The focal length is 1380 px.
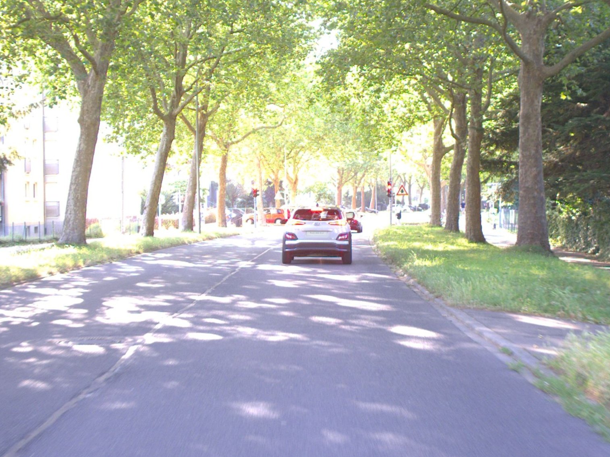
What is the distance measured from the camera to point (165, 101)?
60.2m

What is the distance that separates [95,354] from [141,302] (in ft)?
27.3

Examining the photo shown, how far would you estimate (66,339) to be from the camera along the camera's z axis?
1675cm

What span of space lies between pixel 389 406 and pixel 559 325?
29.4 ft

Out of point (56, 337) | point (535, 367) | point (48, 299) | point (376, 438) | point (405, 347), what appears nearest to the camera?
point (376, 438)

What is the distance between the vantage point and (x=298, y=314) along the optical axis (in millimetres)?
20489

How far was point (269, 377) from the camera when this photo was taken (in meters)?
12.8

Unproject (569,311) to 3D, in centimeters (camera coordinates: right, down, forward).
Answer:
(384, 120, 2008)

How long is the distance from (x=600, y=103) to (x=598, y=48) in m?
6.87

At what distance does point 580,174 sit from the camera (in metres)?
52.8

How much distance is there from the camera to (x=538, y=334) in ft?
57.6

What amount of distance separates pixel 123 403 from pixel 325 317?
9203 millimetres

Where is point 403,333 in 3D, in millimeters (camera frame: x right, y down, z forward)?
(1248, 1329, 17555)

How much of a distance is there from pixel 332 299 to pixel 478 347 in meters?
8.62

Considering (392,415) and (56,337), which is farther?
(56,337)

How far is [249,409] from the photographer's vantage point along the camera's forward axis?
35.3 feet

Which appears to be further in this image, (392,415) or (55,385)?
(55,385)

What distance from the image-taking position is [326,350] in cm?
1536

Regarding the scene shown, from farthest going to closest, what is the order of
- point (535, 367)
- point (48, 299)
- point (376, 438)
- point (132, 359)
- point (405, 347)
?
1. point (48, 299)
2. point (405, 347)
3. point (132, 359)
4. point (535, 367)
5. point (376, 438)

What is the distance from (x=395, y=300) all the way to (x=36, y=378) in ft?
40.2

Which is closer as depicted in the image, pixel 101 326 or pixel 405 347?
pixel 405 347

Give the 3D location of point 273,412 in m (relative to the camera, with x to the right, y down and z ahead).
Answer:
(-0.24, 1.40, 10.58)

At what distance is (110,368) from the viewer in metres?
13.5
